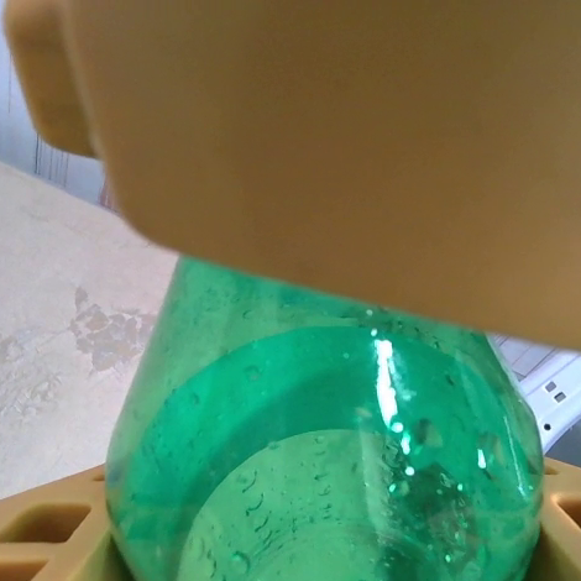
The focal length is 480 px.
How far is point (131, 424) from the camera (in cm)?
6.6
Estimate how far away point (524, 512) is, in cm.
6.2
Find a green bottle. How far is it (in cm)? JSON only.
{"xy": [313, 441], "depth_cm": 5.8}
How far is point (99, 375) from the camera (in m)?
0.476
